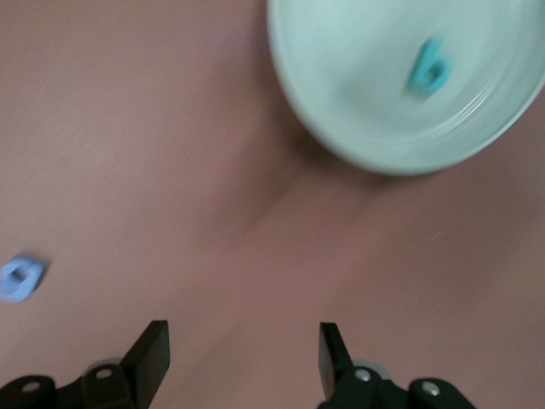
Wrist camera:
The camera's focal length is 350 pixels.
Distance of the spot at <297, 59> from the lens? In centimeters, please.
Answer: Estimated at 22.4 cm.
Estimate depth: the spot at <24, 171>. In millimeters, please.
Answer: Maybe 233 mm.
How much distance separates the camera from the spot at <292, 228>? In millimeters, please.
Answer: 274 mm, roughly.
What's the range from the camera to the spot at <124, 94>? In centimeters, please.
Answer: Roughly 22.9 cm from the viewpoint.
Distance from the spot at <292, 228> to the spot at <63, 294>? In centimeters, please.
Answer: Best guess: 18.2 cm.
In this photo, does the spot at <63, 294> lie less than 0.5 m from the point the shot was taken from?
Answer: Yes.
